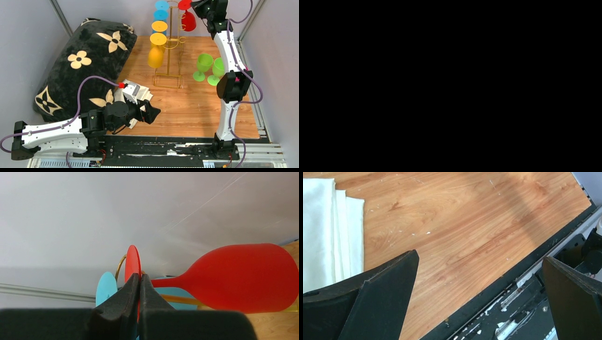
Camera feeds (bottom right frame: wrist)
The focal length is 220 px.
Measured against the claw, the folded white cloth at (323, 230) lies left.
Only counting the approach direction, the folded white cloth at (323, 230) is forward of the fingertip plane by 96 mm.
